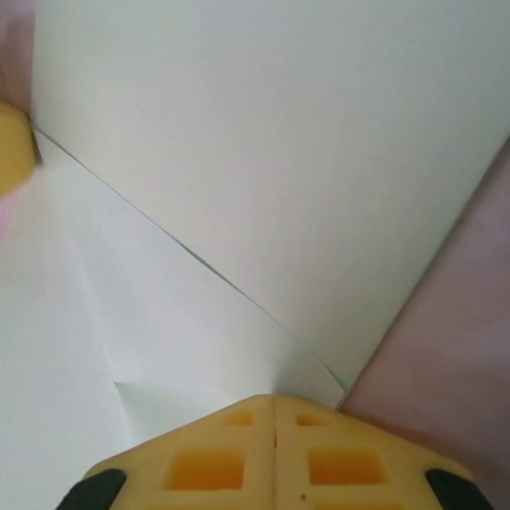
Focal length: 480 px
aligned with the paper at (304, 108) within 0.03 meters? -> No.
